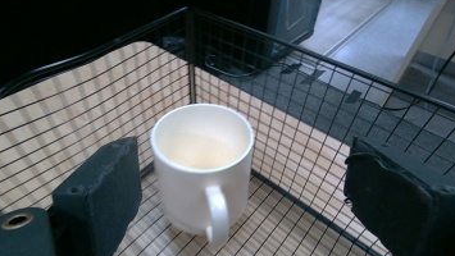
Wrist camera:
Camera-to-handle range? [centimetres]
18.6
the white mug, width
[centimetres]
7.0
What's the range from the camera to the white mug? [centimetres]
26.2
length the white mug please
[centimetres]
11.1
